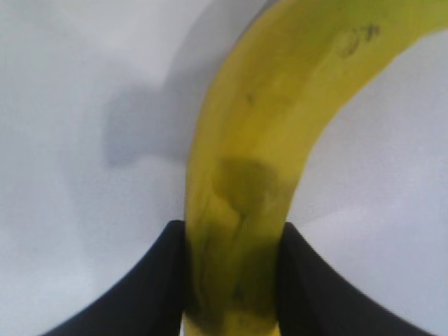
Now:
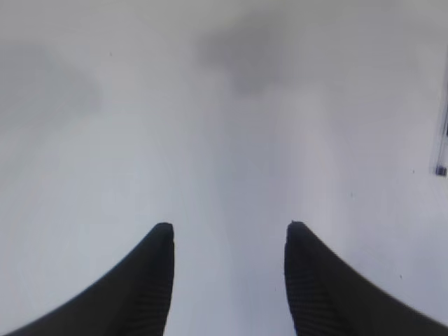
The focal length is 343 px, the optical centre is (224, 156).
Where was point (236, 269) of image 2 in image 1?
out of view
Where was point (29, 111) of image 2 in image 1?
out of view
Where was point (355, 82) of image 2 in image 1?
[331, 174]
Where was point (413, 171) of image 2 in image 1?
out of view
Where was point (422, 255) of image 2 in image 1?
out of view
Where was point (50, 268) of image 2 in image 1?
out of view
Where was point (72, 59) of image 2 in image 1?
out of view
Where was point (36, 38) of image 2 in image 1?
out of view
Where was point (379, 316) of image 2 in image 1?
on the gripper
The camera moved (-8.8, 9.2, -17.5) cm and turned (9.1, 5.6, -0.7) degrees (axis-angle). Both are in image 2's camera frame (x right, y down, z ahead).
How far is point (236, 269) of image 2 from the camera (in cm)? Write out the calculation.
Match in image 1: out of view, so can't triangulate
Depth: about 29.8 cm
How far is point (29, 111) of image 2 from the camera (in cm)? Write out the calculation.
Match in image 1: out of view, so can't triangulate
Depth: about 26.0 cm
